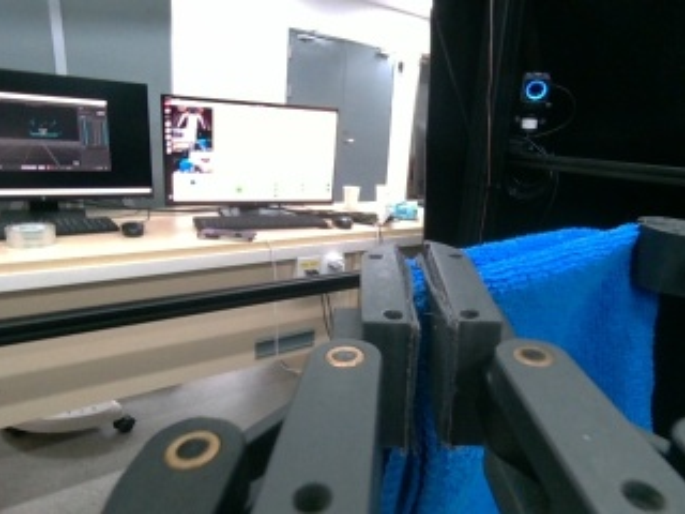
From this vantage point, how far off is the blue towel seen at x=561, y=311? 0.15 m
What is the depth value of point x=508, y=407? 0.06 m
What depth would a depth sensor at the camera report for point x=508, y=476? 0.07 m
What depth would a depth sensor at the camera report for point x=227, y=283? 1.33 m
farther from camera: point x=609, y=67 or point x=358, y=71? point x=358, y=71
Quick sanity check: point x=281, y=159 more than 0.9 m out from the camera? yes
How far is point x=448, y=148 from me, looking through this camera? 1.31 m
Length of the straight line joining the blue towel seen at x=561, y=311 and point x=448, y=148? 1.23 m
